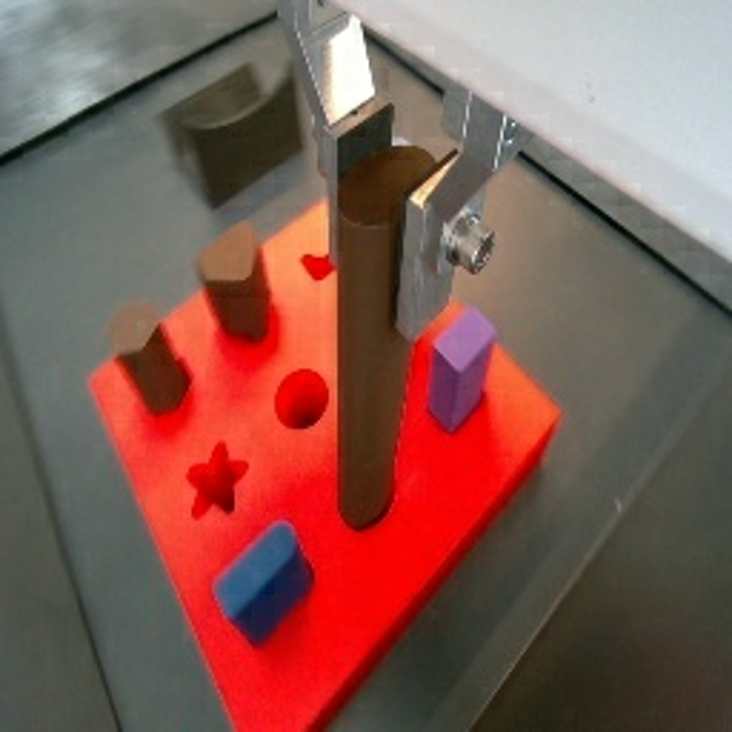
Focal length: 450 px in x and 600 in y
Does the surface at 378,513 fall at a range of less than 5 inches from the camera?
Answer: No.
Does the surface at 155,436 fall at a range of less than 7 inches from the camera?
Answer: No.
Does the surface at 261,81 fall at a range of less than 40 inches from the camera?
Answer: Yes.
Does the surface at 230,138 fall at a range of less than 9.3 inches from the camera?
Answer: No.
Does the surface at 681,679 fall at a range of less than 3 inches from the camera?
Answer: No.
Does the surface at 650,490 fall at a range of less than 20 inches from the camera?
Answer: Yes.
